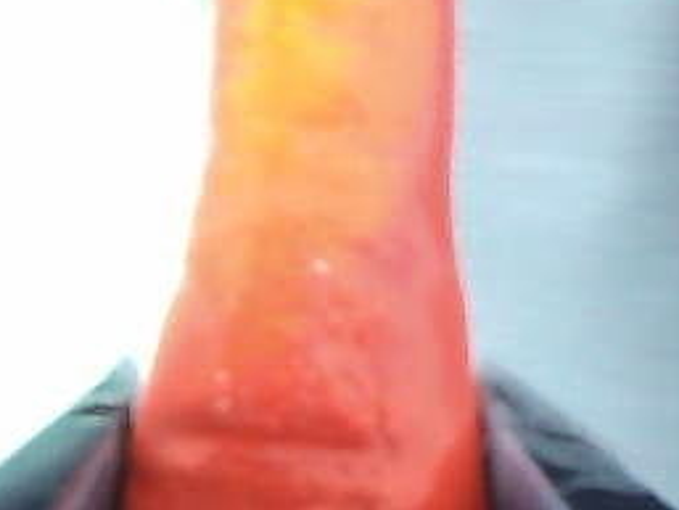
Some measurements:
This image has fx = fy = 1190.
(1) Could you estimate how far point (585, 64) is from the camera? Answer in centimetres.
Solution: Approximately 28.7 centimetres
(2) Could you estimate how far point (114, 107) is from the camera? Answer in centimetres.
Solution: Approximately 30.1 centimetres
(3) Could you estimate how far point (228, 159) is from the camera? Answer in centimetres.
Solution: Approximately 11.2 centimetres
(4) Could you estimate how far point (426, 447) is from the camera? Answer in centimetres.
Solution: Approximately 10.3 centimetres
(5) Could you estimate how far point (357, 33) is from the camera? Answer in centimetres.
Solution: Approximately 11.5 centimetres
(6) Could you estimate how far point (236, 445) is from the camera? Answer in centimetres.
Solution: Approximately 10.0 centimetres
